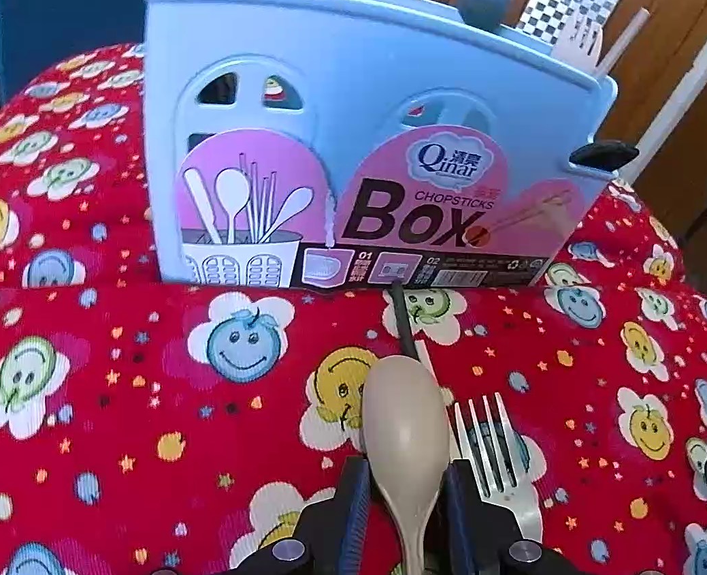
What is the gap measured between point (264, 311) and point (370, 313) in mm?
41

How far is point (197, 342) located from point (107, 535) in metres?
0.07

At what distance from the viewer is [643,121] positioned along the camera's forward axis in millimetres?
1137

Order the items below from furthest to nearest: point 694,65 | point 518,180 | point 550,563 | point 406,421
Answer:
1. point 694,65
2. point 518,180
3. point 406,421
4. point 550,563

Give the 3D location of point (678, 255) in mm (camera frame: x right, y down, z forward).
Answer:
(281, -42, 290)

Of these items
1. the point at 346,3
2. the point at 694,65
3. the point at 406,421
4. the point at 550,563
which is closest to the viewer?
the point at 550,563

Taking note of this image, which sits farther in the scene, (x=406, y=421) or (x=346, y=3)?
(x=406, y=421)

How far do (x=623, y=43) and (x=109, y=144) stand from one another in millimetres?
276

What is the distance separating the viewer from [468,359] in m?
0.16

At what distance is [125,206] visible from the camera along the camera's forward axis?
187mm

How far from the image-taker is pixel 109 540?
3.54 inches

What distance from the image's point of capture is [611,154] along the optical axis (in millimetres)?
142

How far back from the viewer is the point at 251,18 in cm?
9.2

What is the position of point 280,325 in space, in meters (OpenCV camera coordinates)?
(-0.026, 0.013, 0.150)

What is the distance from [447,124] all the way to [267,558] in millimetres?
126

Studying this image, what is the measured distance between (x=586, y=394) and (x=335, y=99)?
0.15 m

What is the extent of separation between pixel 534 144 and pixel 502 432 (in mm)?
104

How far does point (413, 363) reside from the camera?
0.450ft

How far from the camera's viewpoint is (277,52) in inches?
3.96

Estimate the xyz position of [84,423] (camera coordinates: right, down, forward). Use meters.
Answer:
(-0.089, 0.038, 0.111)

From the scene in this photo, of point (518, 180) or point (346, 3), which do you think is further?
point (518, 180)

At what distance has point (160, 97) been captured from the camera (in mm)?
106
